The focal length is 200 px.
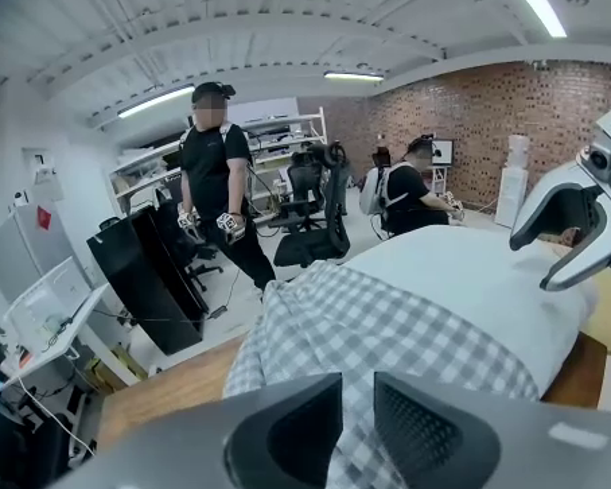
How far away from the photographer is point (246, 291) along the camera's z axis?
188.5cm

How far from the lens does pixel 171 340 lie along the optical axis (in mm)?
1340

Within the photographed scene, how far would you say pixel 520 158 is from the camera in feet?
5.348

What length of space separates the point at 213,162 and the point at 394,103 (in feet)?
14.009

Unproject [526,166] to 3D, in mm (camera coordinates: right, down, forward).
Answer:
(2720, -1171, 1641)

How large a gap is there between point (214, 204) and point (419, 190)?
4.510 feet

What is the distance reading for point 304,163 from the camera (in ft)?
8.826

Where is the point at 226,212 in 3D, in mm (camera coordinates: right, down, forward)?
(-459, -191, 1222)

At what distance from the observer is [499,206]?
1.936 meters

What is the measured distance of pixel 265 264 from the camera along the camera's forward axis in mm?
1432

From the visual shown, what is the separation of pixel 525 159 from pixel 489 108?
1.039 metres

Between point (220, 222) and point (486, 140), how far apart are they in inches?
140.11

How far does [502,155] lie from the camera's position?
2.010 m

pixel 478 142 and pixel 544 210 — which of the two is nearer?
pixel 544 210

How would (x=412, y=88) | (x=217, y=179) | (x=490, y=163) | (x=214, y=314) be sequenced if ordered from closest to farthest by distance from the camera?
(x=217, y=179) < (x=214, y=314) < (x=490, y=163) < (x=412, y=88)

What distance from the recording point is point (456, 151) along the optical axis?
8.859 feet

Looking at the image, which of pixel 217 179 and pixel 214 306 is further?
pixel 214 306

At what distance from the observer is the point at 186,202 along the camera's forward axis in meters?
1.374

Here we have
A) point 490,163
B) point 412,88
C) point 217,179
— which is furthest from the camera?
point 412,88

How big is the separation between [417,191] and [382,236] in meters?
0.923

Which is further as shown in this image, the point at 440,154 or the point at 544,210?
the point at 440,154

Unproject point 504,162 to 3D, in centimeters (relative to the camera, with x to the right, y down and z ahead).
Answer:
(269.8, -132.3, 201.2)

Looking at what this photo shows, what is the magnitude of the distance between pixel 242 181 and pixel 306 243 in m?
0.544
